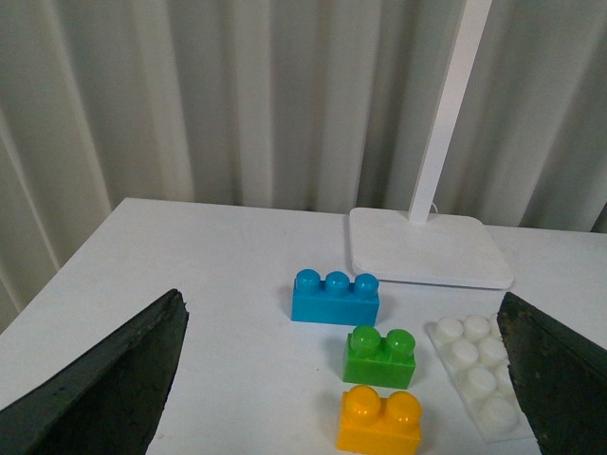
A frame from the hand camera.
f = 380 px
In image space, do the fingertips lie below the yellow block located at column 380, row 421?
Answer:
No.
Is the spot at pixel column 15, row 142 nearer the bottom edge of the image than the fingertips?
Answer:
No.
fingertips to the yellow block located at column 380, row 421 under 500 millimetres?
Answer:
Yes.
